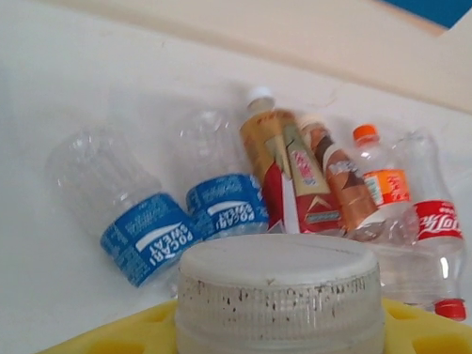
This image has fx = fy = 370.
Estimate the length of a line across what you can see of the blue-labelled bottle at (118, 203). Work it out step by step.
Actual span: about 7.2 cm
Edges: (85, 230), (153, 175)
Span in pixels = sqrt((153 - 85)^2 + (230 - 175)^2) = 87 px
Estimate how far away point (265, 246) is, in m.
0.09
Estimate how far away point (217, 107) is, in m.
0.42
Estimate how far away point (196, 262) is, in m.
0.07
